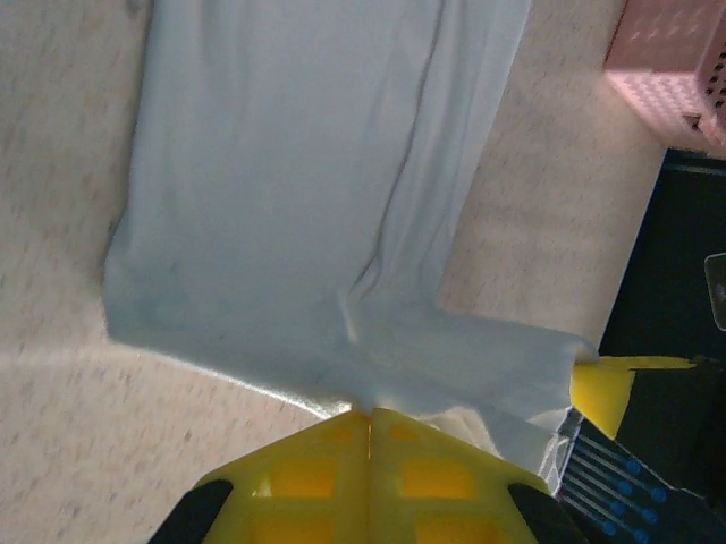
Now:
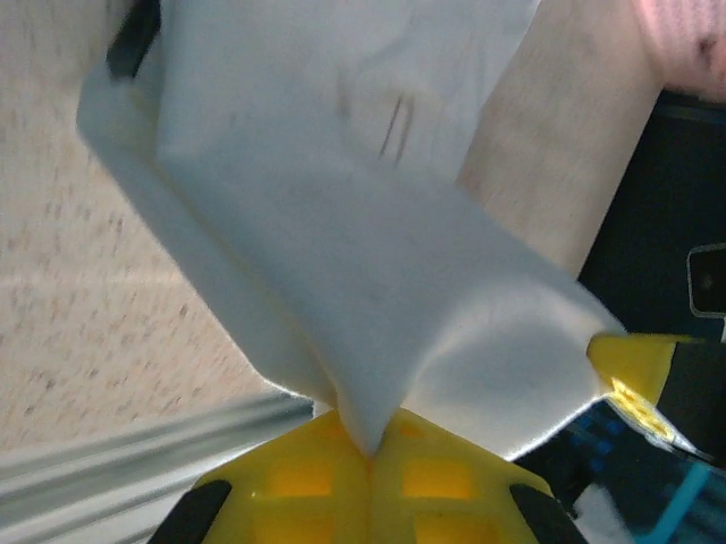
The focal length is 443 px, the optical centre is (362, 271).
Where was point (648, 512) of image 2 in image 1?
out of view
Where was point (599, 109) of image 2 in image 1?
[595, 184]
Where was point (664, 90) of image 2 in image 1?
[669, 150]
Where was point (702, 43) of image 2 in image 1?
[689, 119]
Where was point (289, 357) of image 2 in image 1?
hidden
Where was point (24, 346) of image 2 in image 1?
[54, 484]
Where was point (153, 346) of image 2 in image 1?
[163, 467]
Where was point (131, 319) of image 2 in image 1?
[142, 449]
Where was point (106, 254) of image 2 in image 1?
[118, 403]
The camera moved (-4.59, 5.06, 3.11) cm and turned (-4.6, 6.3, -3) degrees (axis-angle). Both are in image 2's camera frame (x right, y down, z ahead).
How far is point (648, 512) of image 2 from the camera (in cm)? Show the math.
Same point in image 1: out of view, so can't triangulate
Depth ≈ 60.6 cm
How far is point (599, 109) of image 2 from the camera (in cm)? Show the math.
Same point in image 1: (595, 184)
Lens distortion: small
Without the rotation = (595, 184) rotated by (4.6, -6.3, 3) degrees = (544, 163)
Disparity in x = 544 − 599 = -55 px
Pixels from centre = 544 − 362 = 182 px
Depth = (focal length × move right − pixels from centre × move ahead) / disparity = (443 × (-4.59) − 182 × 3.11) / (-55) = (-2033.37 − 566.02) / (-55) = -2599.39 / (-55) = 47.3 cm
